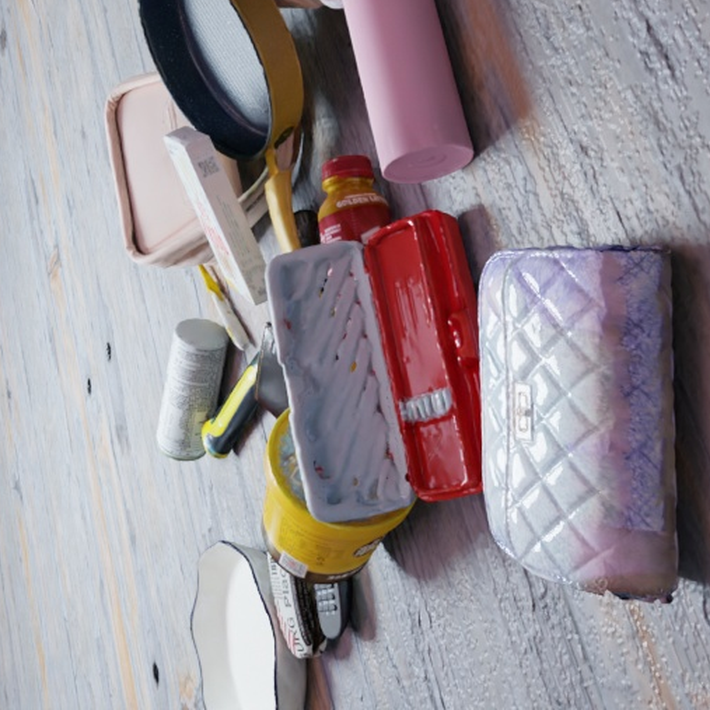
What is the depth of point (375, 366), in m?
0.889
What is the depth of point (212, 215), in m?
1.118
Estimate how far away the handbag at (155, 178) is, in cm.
123.1
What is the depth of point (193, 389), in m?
1.313
